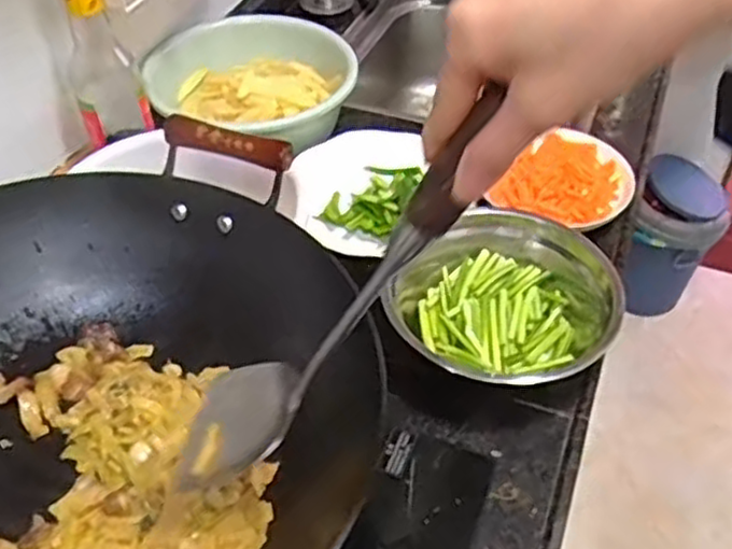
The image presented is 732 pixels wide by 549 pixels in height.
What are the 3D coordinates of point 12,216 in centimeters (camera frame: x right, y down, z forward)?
(-28.9, -4.7, 62.7)

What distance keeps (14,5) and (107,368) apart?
38.0cm

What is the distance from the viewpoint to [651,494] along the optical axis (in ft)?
4.732

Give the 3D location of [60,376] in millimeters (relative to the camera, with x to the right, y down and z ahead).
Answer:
(-240, 80, 602)

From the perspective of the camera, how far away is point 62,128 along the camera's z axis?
0.834 m

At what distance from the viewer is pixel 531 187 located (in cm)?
84.8

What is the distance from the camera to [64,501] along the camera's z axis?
542 mm

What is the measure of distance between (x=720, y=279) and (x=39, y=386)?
1.717 metres

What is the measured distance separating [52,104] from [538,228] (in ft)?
1.714

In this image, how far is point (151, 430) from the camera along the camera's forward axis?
0.576 metres

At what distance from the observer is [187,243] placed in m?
0.639

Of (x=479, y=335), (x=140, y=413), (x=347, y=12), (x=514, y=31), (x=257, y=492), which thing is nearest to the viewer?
(x=514, y=31)

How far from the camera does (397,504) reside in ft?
2.001

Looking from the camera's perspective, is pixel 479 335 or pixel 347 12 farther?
pixel 347 12

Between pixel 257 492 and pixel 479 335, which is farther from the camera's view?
pixel 479 335

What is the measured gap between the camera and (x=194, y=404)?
1.933 ft

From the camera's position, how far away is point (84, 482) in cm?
55.5

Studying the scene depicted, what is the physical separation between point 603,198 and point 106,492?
0.601m

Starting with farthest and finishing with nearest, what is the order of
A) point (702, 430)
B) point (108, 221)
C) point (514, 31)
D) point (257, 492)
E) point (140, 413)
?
point (702, 430) → point (108, 221) → point (140, 413) → point (257, 492) → point (514, 31)

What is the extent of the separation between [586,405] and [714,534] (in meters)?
0.929

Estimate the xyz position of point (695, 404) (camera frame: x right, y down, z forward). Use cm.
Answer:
(72.3, 28.4, 168.1)

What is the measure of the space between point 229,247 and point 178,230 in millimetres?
47

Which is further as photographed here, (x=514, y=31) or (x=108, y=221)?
(x=108, y=221)
